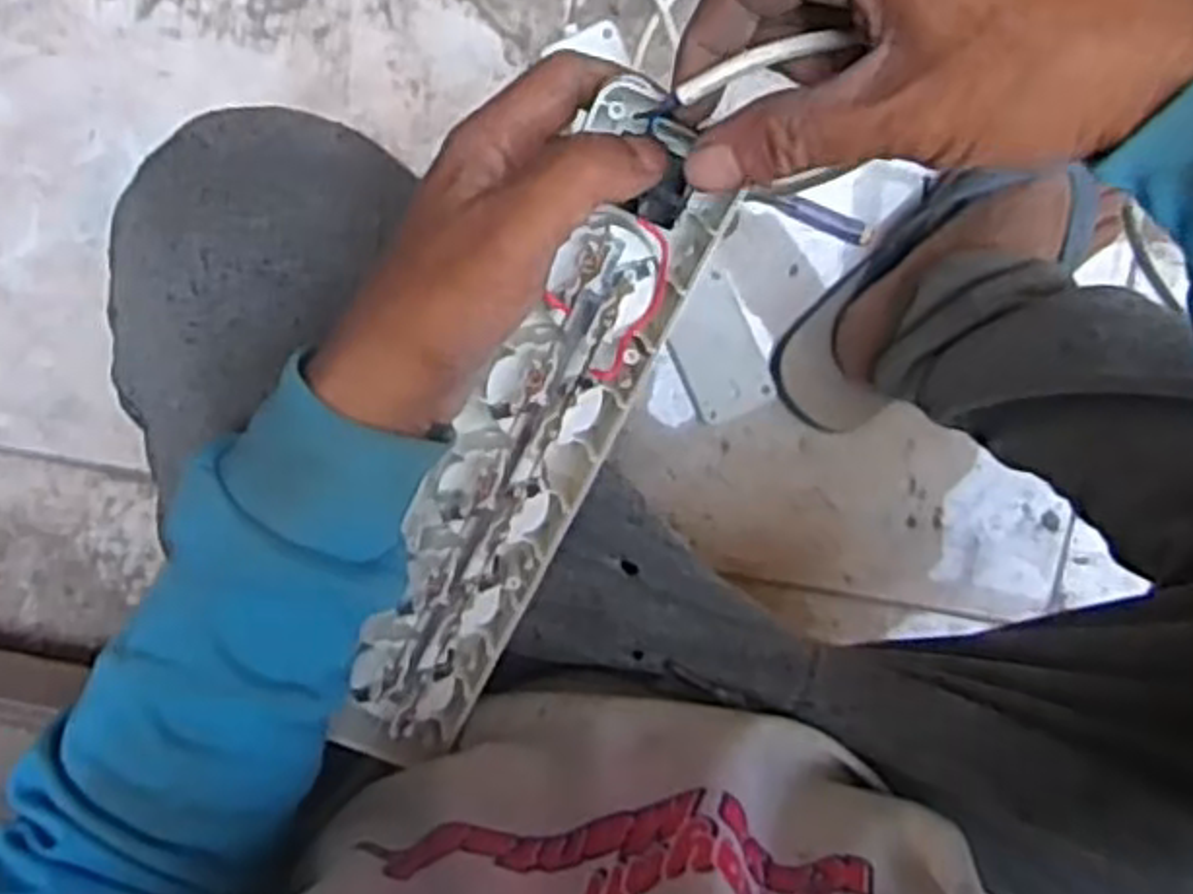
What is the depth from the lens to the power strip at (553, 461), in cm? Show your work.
Edge pixels: (675, 100), (393, 762)
True span across the line of sight ≈ 25.7 cm
Span in the image = √((675 − 393)² + (762 − 100)²) = 720 px
Focal length ≈ 1160 px
Depth = focal length × true span / span in the image = 1160 × 25.7 / 720 = 41.4 cm
